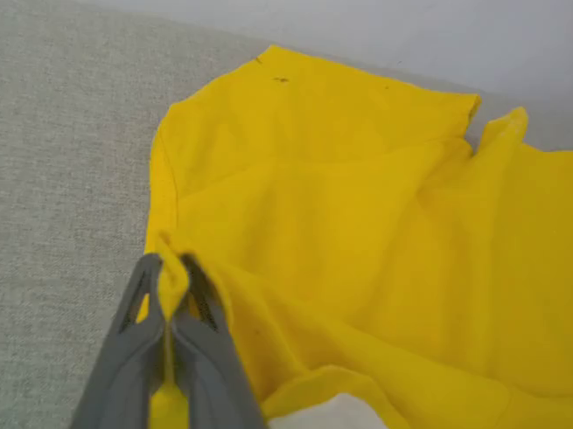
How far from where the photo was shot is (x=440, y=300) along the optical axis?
8.25 inches

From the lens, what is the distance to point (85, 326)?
0.144 meters

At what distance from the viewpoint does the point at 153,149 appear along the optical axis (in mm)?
193

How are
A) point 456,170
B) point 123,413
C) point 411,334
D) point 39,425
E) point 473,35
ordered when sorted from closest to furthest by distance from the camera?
point 123,413
point 39,425
point 411,334
point 456,170
point 473,35

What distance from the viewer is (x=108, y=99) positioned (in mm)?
213

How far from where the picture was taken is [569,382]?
0.220 m

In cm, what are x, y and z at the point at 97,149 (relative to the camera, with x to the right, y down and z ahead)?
(-8.8, -3.1, 19.0)

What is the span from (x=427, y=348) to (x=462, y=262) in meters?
0.050

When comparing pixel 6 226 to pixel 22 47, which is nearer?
pixel 6 226

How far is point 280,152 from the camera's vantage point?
217 mm

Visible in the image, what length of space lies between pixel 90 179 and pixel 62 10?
14.4 cm

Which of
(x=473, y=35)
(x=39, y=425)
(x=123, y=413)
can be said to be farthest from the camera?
(x=473, y=35)

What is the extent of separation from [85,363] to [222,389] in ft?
0.308

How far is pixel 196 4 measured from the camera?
1.353ft

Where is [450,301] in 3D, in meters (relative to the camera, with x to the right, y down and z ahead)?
(0.070, 0.038, 0.211)

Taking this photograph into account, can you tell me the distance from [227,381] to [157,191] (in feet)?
0.415

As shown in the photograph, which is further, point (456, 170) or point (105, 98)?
point (456, 170)

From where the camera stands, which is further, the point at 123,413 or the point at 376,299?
the point at 376,299

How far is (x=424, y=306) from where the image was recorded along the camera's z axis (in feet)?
0.669

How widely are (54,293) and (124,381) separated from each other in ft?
0.327

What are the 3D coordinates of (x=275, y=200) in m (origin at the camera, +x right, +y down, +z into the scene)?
(-0.005, -0.006, 0.191)

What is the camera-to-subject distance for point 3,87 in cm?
18.9

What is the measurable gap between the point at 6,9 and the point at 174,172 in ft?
0.542
